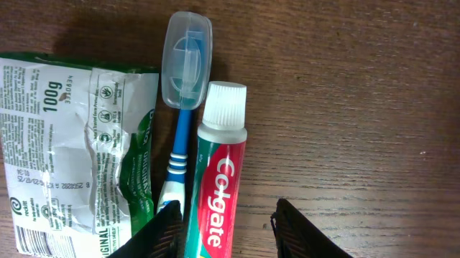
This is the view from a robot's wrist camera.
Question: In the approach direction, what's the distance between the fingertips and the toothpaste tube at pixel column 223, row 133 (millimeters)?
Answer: About 13 mm.

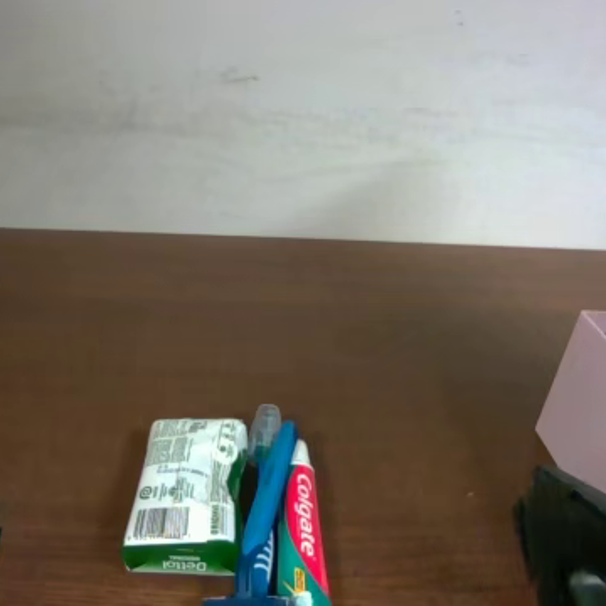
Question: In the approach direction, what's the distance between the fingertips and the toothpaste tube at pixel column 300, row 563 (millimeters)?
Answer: About 102 mm.

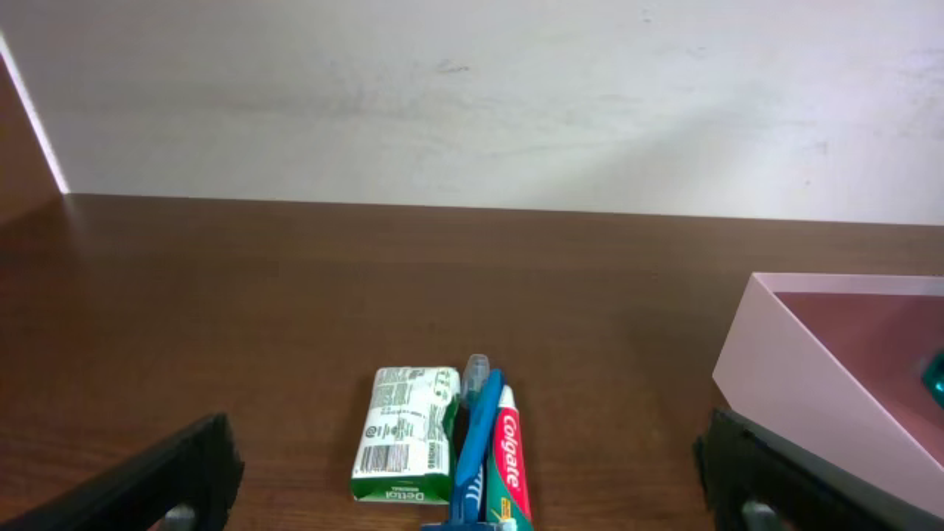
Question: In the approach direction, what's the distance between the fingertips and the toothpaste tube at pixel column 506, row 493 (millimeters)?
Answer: About 102 mm.

